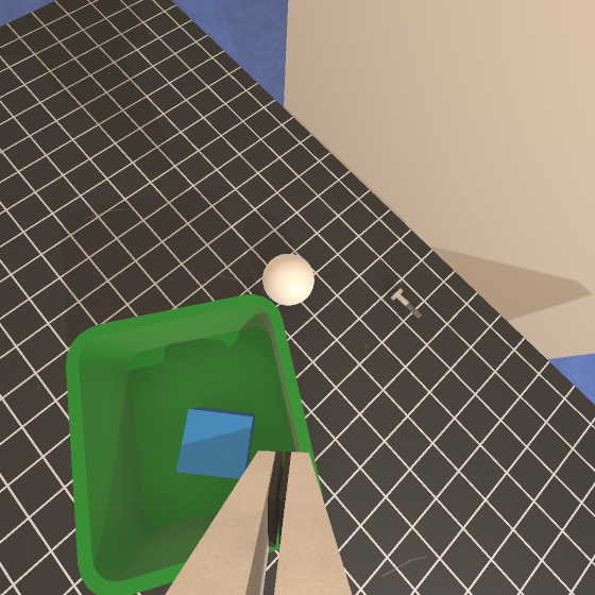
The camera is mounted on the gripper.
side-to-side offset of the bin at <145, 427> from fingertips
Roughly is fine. For the bin: 12 cm to the left.
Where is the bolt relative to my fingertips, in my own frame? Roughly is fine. 9 cm to the right, 3 cm up and 18 cm forward, relative to the hand.
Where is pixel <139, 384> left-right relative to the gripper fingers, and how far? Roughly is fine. 13 cm to the left, roughly.
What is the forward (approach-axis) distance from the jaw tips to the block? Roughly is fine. Roughly 9 cm ahead of the tips.
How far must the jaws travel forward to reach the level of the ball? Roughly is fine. Still 15 cm.
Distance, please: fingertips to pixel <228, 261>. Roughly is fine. 21 cm, roughly.
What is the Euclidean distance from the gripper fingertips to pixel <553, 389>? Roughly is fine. The gap is 28 cm.
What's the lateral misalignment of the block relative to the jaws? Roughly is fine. Close to 5 cm to the left.
